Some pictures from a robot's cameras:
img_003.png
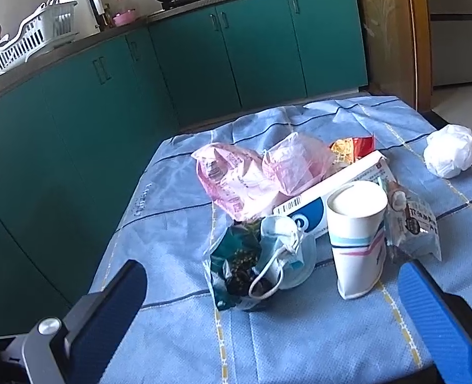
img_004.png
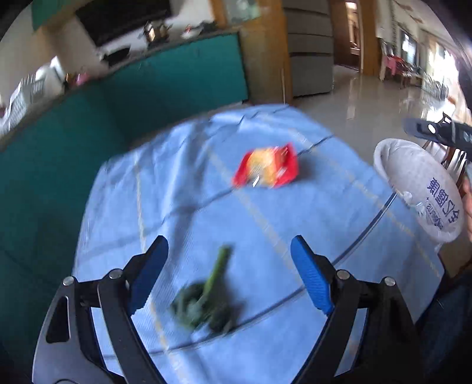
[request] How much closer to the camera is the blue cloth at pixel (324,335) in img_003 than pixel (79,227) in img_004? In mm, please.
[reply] 337 mm
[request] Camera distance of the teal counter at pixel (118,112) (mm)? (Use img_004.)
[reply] 1309 mm
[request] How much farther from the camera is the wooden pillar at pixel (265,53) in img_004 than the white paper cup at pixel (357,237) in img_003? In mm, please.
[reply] 789 mm
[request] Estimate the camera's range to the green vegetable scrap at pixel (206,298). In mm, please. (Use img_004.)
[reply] 138 mm
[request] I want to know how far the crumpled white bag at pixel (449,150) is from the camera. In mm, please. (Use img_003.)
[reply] 312 mm
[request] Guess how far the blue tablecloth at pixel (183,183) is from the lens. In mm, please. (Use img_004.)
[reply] 273 mm
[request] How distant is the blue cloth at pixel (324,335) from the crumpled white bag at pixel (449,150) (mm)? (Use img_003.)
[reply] 267 mm
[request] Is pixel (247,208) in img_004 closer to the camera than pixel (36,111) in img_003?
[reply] yes
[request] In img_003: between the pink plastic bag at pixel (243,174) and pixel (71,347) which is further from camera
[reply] the pink plastic bag at pixel (243,174)
